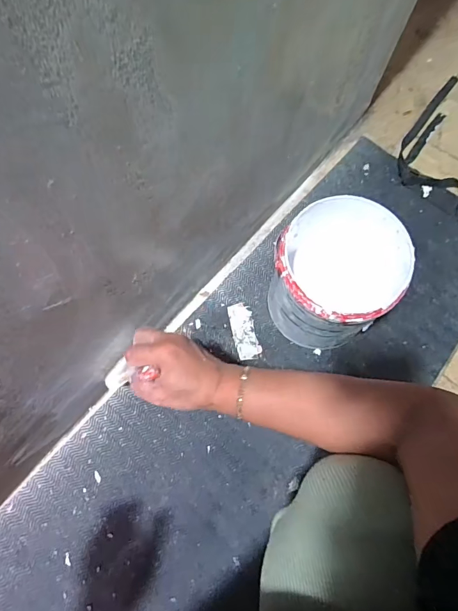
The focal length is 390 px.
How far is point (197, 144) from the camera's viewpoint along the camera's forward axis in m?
0.374

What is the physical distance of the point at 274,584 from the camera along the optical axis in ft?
1.086

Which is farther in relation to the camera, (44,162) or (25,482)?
(25,482)

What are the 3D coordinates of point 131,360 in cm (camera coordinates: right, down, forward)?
(-10.5, 5.9, 41.9)

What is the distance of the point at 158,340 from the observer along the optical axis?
16.80 inches

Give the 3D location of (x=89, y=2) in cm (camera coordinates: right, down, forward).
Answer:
(-7.5, -16.1, 20.0)

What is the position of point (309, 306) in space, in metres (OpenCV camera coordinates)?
(0.101, 0.000, 0.489)

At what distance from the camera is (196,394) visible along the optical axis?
41.1 cm

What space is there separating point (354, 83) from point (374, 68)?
0.233ft

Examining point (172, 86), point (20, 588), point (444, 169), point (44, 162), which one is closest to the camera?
point (44, 162)

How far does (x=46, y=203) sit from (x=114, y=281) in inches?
6.21

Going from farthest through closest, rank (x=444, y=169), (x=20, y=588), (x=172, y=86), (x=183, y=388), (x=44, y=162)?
(x=444, y=169)
(x=20, y=588)
(x=183, y=388)
(x=172, y=86)
(x=44, y=162)

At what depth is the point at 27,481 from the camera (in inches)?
22.26

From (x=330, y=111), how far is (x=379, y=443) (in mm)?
529

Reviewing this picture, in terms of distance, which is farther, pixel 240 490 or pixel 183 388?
pixel 240 490

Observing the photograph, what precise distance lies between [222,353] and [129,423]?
17.7cm

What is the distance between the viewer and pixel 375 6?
48.9cm

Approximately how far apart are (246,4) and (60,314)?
1.028ft

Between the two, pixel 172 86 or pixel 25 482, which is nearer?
pixel 172 86

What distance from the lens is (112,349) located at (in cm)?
53.9

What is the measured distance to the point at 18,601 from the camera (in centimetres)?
51.6

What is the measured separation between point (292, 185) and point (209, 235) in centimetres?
24.2

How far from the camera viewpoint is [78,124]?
24.5cm
